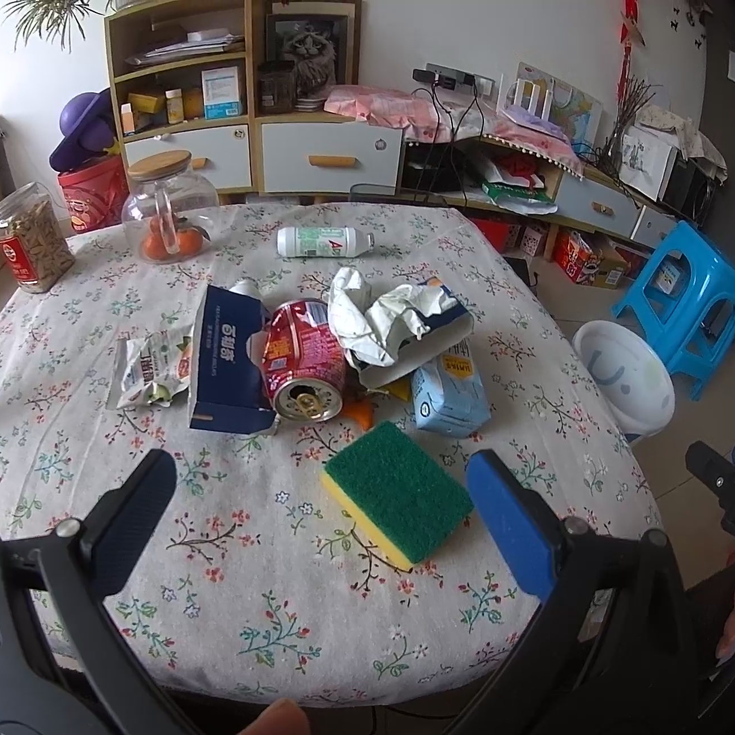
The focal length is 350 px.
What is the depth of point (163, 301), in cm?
35.5
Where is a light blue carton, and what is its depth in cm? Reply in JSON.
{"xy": [449, 390], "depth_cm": 23.3}
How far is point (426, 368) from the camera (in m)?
0.25
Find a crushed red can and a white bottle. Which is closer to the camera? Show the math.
Crushed red can: at (306, 362), depth ≈ 24.3 cm
White bottle: at (325, 242), depth ≈ 39.8 cm
Depths: 24.3 < 39.8
Closer to the camera: crushed red can
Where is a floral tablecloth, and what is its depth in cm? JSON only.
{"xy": [249, 566], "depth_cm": 18.6}
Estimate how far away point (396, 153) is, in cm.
79.4
